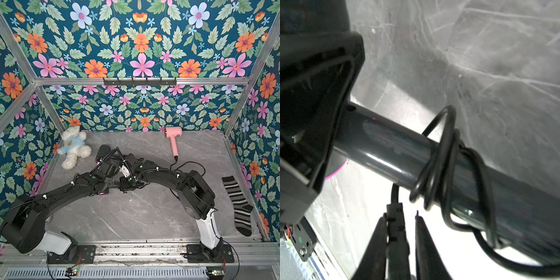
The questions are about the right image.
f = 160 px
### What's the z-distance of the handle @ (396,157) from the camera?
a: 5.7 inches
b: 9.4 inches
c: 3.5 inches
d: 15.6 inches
c

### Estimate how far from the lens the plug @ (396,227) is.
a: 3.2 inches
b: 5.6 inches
a

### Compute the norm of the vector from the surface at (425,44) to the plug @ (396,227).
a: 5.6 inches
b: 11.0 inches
a

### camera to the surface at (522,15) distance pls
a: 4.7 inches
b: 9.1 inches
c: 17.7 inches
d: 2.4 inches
a

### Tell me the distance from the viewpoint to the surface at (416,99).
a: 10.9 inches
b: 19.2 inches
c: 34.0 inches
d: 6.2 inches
d

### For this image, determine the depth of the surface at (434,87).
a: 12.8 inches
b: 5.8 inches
b

